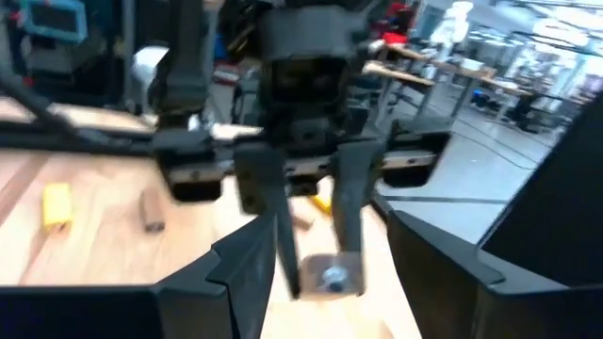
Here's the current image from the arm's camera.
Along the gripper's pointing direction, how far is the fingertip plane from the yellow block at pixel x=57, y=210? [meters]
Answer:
Close to 0.228 meters.
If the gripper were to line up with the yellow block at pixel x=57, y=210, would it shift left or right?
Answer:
Should be left.
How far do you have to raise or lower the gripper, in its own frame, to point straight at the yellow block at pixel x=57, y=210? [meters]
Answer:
Go 0.117 meters down.
